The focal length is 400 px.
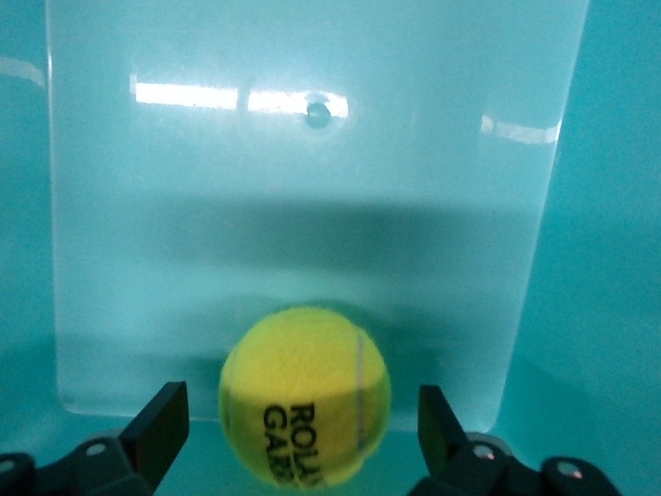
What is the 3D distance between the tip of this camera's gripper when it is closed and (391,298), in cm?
6.0

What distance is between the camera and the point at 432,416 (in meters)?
0.126

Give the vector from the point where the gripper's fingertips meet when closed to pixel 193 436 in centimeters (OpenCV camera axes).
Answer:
(-5.5, 2.8, 2.3)

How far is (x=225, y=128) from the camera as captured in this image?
0.169 meters

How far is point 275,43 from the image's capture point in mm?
164

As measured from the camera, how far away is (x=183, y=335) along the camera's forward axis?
0.614 ft

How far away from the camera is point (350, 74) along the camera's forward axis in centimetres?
16.9

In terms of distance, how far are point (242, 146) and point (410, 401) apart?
148 millimetres

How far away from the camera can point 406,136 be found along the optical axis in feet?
0.577

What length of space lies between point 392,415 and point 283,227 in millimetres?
111

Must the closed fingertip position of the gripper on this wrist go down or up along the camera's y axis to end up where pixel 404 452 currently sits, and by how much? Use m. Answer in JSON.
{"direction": "down", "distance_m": 0.038}

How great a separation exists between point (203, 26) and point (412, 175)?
0.107 m

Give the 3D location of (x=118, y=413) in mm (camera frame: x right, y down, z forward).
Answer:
(-105, 80, 193)

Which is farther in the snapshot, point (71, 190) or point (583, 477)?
point (71, 190)

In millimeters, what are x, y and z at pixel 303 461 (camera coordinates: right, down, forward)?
(-10, 74, 139)

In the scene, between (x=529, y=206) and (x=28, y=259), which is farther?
(x=529, y=206)

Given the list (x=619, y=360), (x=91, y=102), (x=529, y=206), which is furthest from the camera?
(x=529, y=206)

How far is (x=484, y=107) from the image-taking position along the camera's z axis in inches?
6.92

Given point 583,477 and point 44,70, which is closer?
point 583,477

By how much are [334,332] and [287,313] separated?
0.071ft

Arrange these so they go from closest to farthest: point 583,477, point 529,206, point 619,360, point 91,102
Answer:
point 583,477 → point 619,360 → point 91,102 → point 529,206

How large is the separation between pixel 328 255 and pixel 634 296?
0.386 feet

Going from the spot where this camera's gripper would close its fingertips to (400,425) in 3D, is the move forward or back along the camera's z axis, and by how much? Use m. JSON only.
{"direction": "forward", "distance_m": 0.041}

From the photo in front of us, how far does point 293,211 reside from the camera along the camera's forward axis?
0.179 m

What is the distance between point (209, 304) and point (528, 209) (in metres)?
0.156

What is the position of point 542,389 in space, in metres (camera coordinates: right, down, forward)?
(0.095, 0.063, 0.179)

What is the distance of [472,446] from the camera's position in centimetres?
10.7
